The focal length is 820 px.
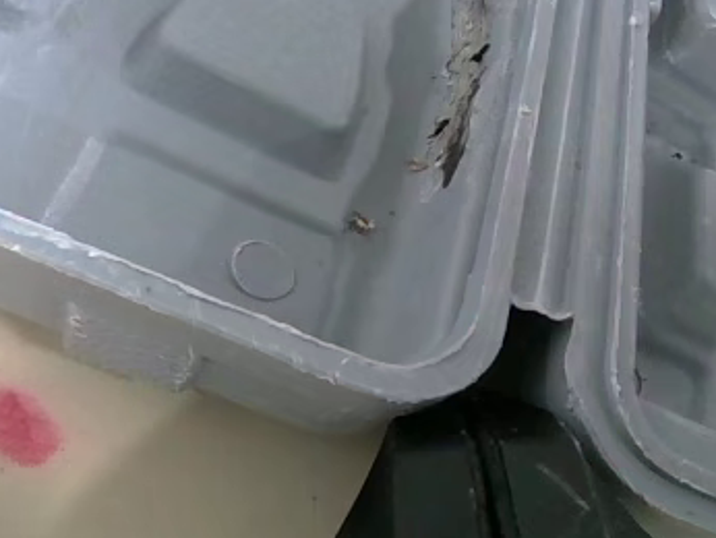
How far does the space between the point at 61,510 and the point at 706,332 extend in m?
0.092

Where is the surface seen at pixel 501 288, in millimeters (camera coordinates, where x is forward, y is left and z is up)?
(85, -15, -2)

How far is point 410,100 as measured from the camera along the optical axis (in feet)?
0.410

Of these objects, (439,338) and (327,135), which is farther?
(327,135)

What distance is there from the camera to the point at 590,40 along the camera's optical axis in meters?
0.118

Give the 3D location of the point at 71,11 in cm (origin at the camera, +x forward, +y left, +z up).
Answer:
(10.9, 3.6, 3.2)

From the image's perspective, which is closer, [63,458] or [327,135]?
[63,458]

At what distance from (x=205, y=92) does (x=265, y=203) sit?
0.016 metres

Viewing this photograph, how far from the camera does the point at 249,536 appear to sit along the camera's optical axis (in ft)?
0.303

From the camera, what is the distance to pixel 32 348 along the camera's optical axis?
0.094 metres

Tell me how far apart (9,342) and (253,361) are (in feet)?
0.116

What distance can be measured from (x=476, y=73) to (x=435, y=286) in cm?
4.2

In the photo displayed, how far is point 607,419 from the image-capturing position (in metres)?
0.082

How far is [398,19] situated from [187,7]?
3.9 centimetres

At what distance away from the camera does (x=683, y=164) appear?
14.0 centimetres

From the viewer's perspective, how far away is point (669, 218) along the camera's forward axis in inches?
5.19

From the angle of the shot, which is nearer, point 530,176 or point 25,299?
point 25,299

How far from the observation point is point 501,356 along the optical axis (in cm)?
9.0

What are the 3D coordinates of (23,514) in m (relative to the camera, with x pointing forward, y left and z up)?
(0.086, 0.035, -0.026)

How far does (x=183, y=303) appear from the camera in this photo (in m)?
0.071

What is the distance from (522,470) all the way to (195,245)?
5.0cm
